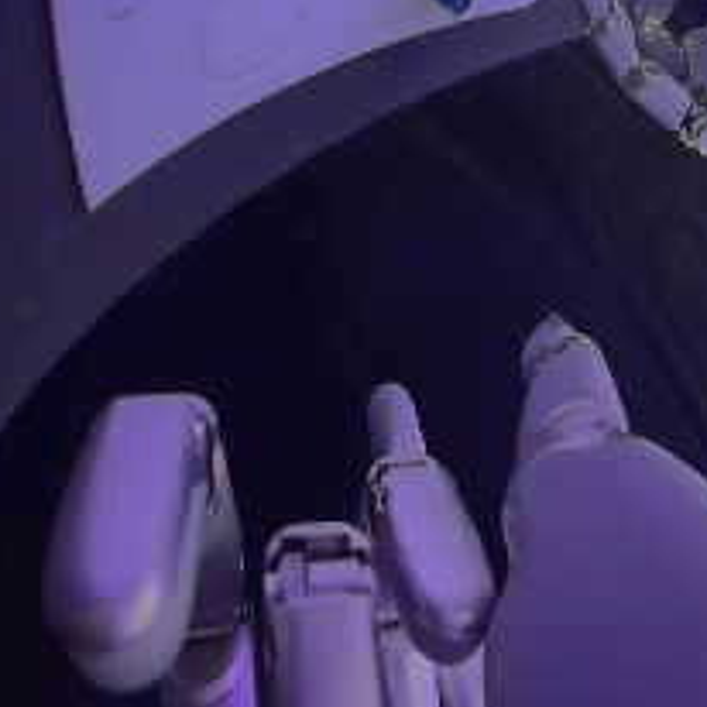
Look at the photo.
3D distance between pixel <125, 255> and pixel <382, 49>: 20 centimeters
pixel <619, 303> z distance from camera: 82 centimeters
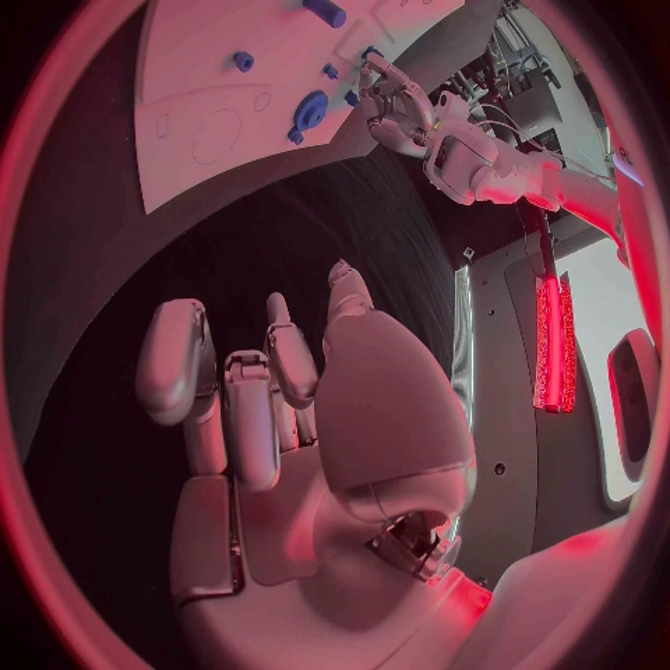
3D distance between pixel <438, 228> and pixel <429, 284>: 157 centimeters
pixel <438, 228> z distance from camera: 254 centimeters
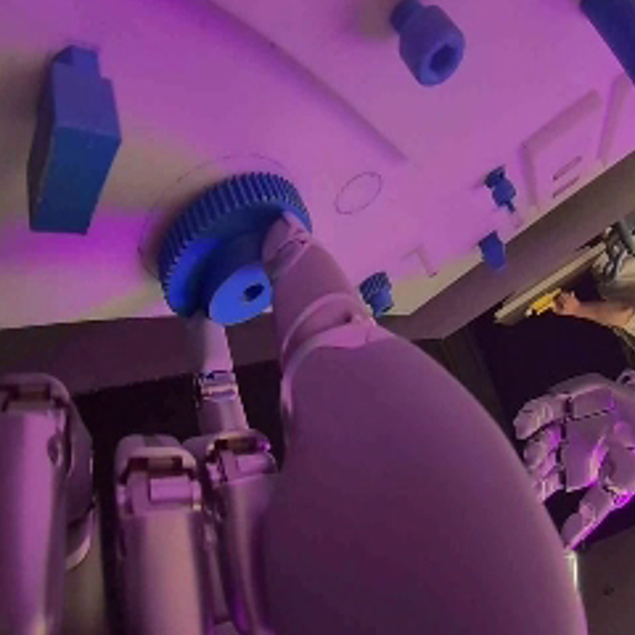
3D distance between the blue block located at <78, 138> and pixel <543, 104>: 19 centimeters
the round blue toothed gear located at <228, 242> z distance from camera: 13 centimeters
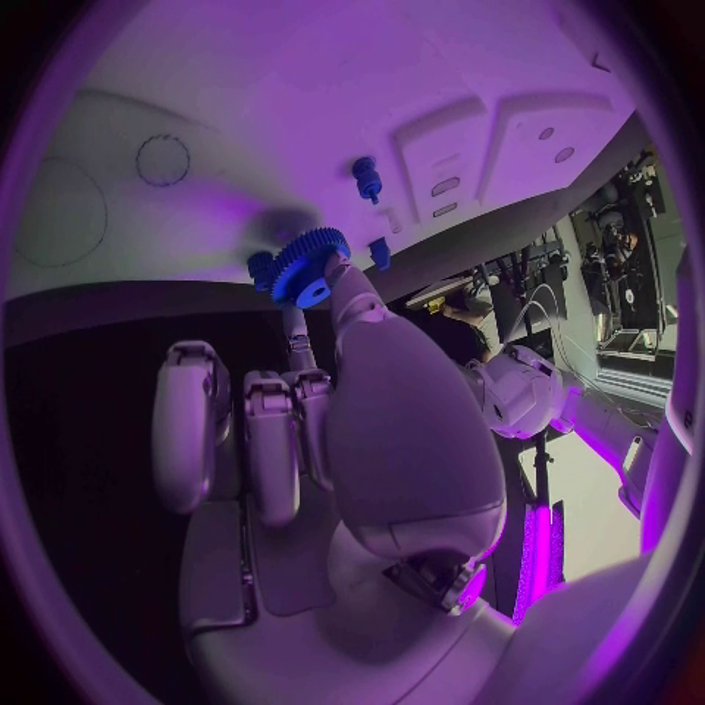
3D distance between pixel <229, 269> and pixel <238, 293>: 6 centimeters
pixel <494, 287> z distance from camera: 112 centimeters
